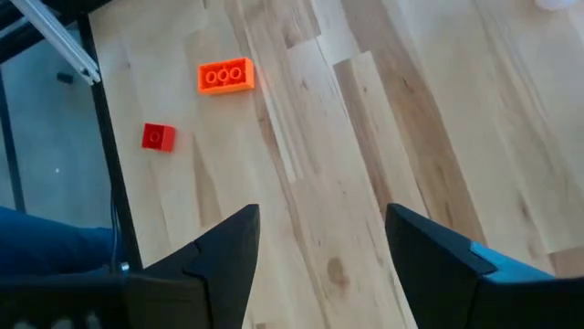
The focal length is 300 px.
[request] For a person standing where the camera is and facing the same way, which hand, right or left, is nearer to the small red block at (157, 138)?
[reply] Left.
[request] Which side, right or left, should the arm veer to avoid clipping the small red block at (157, 138)?
[reply] Right.
[request] When a scanner sweeps this picture from top to bottom, does it reach the small red block at (157, 138) later than the orange block at (225, 77)?
[reply] Yes.
